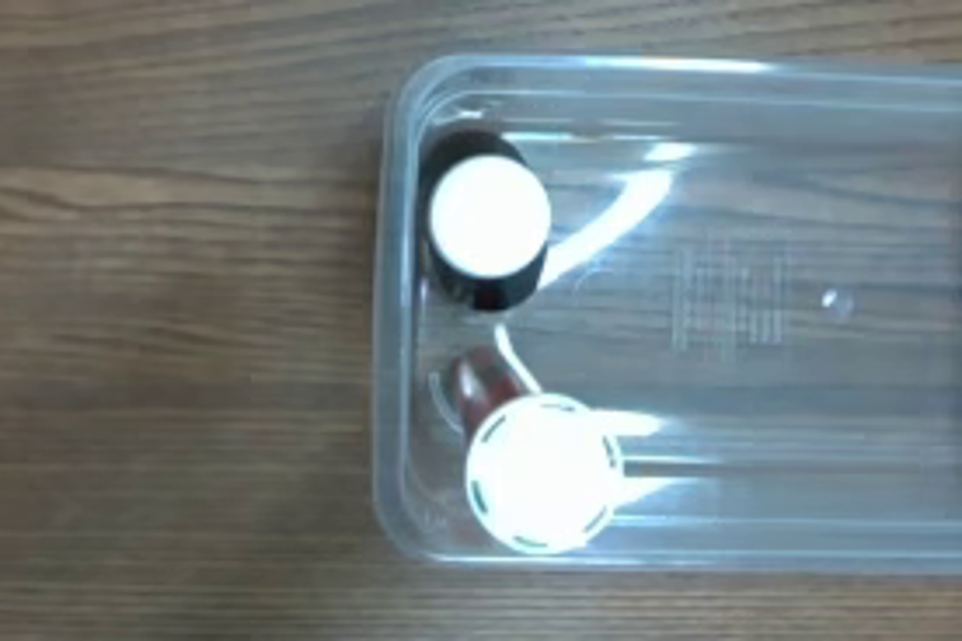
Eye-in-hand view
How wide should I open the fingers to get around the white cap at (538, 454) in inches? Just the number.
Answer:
1.3
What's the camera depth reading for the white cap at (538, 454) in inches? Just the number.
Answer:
9.5
